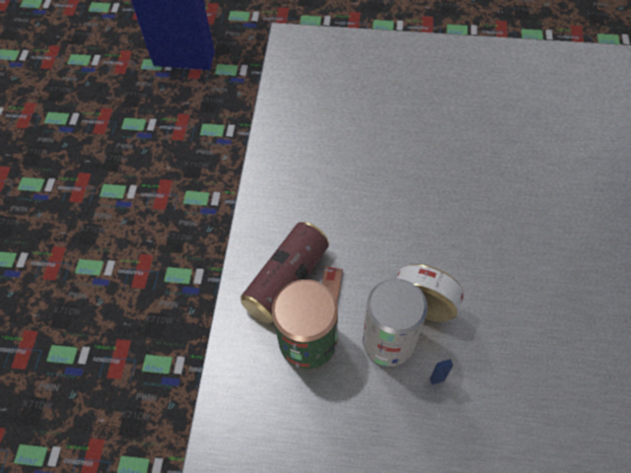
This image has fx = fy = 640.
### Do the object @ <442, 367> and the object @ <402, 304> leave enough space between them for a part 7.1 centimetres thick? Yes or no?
No

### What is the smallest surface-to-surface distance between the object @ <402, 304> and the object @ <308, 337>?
Around 3.1 centimetres

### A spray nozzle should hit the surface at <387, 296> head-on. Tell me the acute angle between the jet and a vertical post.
Around 0 degrees

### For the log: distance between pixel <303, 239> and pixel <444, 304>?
Around 19.4 centimetres

